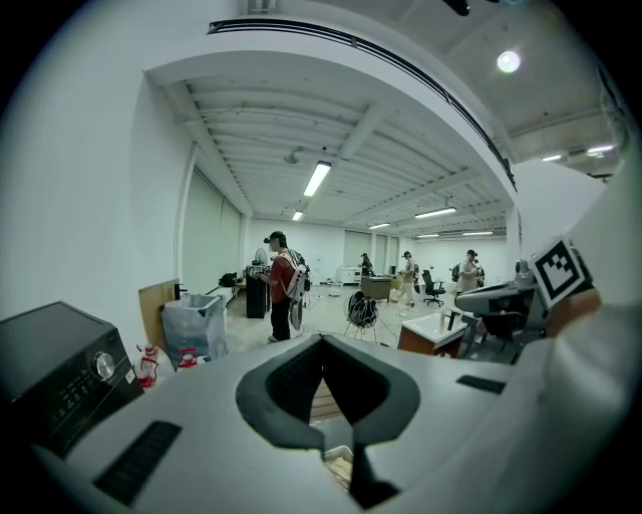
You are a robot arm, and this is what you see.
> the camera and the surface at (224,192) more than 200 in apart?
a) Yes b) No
b)
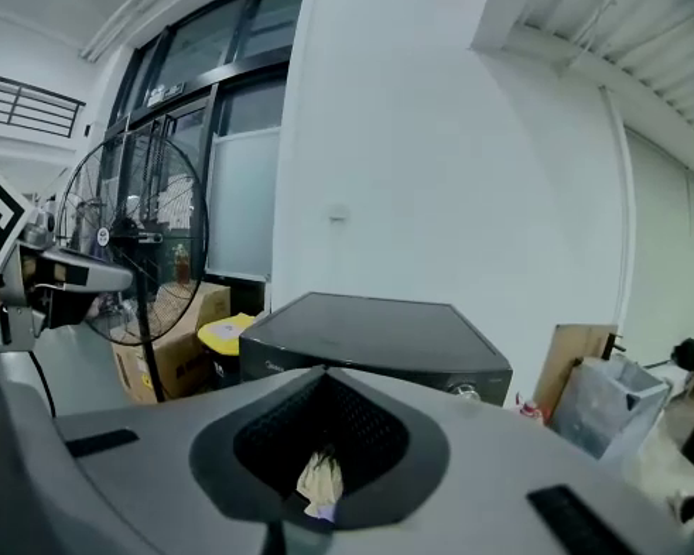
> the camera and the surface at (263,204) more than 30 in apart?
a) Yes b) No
a)
